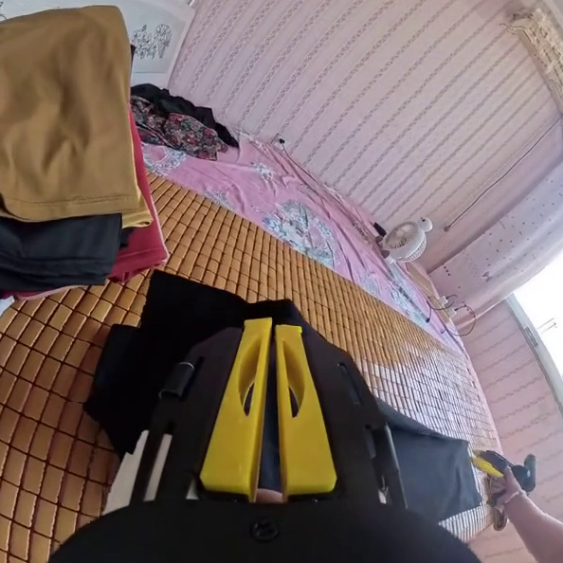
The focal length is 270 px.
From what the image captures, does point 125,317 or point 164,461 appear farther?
point 125,317

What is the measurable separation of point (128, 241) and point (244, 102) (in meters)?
1.554

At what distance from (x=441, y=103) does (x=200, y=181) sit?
175.5cm

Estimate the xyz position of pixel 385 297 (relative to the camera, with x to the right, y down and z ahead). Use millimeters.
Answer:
(415, 55, 1021)

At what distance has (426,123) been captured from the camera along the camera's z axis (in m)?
1.529

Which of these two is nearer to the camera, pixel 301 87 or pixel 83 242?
pixel 83 242

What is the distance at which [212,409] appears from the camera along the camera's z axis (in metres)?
0.072

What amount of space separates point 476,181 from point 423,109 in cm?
75.7

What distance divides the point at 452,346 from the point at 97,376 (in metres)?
1.515

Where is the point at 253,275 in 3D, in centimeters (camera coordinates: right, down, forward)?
(-6.2, -1.4, 59.6)

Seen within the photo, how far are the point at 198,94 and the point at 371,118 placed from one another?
1087 millimetres

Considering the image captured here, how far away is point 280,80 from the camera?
4.534 feet

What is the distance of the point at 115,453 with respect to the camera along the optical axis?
0.220 metres

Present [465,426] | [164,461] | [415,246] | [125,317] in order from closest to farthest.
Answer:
[164,461]
[125,317]
[465,426]
[415,246]

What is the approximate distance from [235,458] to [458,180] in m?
2.374

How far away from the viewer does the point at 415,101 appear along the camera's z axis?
4.729 ft

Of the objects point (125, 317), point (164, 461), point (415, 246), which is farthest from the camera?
point (415, 246)

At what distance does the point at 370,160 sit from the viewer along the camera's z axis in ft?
5.635

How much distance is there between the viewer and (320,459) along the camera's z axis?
2.35 inches

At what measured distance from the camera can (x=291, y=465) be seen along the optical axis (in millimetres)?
58

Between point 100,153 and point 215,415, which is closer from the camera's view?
point 215,415

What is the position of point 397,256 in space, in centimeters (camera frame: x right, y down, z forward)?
(60.1, -14.1, 131.7)

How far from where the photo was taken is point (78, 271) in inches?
9.06
